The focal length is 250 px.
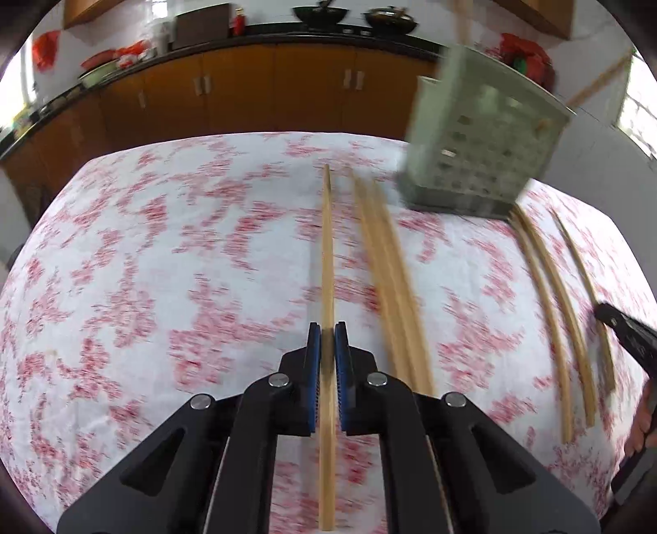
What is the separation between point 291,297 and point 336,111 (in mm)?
1262

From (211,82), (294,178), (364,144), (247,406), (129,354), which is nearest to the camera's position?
(247,406)

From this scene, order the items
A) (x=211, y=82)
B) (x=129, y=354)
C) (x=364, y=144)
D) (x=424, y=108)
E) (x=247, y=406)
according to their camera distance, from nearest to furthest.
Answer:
(x=247, y=406) < (x=129, y=354) < (x=424, y=108) < (x=364, y=144) < (x=211, y=82)

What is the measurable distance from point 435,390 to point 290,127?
4.417 ft

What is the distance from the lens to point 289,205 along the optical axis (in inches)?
7.45

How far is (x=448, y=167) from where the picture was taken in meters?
0.170

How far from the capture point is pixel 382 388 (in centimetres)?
7.0

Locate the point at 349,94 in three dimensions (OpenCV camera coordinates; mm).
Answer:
(107, -850, 1036)

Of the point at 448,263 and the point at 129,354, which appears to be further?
the point at 448,263

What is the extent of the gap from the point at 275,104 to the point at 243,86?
19.4 cm

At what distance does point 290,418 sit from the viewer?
6.3cm

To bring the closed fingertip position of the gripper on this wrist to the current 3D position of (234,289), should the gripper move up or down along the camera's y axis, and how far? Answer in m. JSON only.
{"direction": "up", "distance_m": 0.022}

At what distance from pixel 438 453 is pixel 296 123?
4.510 feet

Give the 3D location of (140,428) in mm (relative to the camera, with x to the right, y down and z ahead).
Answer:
(-96, 83, 82)

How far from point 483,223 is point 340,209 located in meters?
0.138

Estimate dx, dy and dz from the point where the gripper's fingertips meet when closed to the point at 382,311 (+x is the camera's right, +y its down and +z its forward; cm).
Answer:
(3.1, -0.9, 0.9)

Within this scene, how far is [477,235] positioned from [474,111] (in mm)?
106

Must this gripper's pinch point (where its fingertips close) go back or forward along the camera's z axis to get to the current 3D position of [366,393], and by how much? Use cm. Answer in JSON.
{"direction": "back", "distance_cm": 6.0}

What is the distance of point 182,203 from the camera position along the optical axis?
0.184 m

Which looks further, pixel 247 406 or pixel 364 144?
pixel 364 144

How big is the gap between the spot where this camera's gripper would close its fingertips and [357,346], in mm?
17

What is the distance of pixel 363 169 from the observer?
0.757 ft

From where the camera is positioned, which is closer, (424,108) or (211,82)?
(424,108)

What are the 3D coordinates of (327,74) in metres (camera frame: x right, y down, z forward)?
(-0.004, -0.909, 0.948)

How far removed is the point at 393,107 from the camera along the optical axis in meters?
1.087

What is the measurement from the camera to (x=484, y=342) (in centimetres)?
13.0

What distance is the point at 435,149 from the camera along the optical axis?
15.8cm
